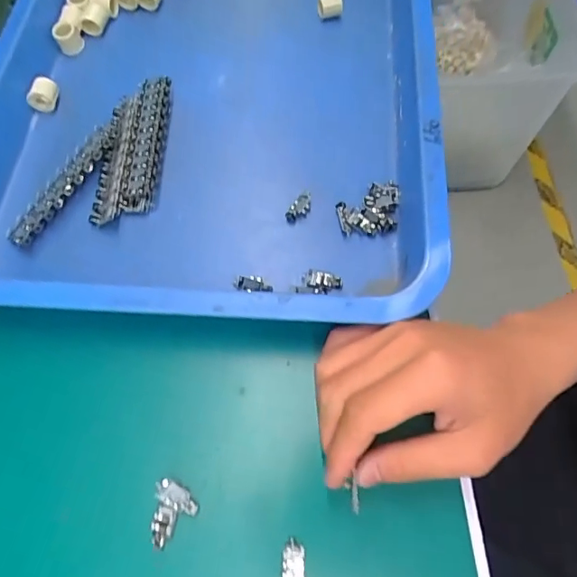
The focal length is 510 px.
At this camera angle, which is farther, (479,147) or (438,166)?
(479,147)

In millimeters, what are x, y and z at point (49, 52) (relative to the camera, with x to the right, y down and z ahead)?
(-200, -198, 430)

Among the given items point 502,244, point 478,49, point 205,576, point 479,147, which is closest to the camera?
point 205,576

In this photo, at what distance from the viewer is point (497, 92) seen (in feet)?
2.89

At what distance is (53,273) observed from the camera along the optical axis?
35.9 centimetres

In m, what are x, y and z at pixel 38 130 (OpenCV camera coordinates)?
(-0.201, -0.128, 0.416)

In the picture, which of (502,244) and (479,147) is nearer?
(479,147)

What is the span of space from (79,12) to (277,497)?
432 millimetres

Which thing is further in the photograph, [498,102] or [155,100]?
[498,102]

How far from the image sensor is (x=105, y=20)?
45.6cm

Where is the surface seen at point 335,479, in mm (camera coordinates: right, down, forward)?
(24, 98, 265)

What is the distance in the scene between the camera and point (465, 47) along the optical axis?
1.22 meters

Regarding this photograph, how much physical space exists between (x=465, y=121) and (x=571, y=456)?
0.70 metres

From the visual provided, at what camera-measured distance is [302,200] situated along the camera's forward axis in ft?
1.20

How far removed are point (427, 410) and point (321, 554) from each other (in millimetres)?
160

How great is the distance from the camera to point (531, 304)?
144.9 cm

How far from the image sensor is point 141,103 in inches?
15.67

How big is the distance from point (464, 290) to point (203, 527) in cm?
125.6

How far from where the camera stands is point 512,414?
268 mm

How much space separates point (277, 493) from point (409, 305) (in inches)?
6.52

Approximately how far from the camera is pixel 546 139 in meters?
1.20

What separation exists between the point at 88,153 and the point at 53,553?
0.870 feet

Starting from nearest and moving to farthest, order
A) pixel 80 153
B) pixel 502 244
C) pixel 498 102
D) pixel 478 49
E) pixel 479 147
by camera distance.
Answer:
pixel 80 153 → pixel 498 102 → pixel 479 147 → pixel 478 49 → pixel 502 244
